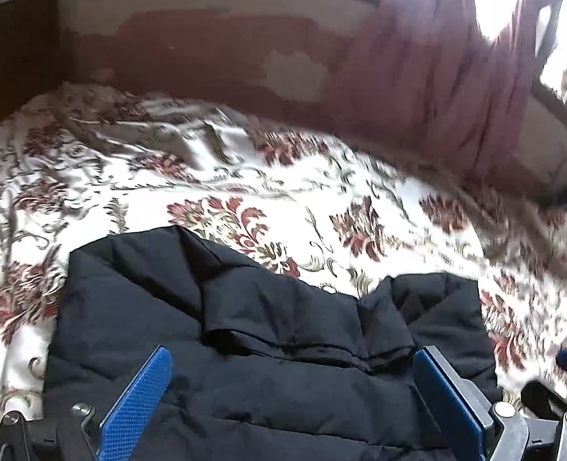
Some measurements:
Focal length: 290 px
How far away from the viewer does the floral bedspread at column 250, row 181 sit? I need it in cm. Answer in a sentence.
The floral bedspread at column 250, row 181 appears at a camera distance of 57.7 centimeters.
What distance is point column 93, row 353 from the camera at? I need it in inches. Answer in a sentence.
Measured from the camera, point column 93, row 353 is 6.3 inches away.
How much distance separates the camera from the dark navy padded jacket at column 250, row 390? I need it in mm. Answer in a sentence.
From where the picture was taken, the dark navy padded jacket at column 250, row 390 is about 191 millimeters away.
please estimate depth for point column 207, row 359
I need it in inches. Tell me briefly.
Point column 207, row 359 is at a depth of 8.0 inches.
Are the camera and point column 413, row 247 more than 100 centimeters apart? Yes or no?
No.
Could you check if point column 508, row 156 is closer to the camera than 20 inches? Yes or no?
No.
